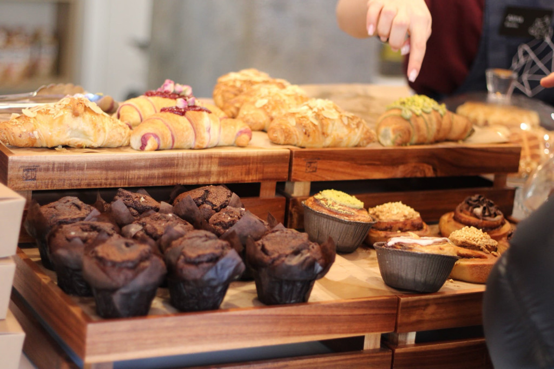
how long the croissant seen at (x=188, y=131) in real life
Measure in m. Approximately 0.16 m.
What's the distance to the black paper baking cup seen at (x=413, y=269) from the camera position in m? Approximately 1.11 m.
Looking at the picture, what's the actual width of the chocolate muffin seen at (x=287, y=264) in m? Approximately 0.09 m.
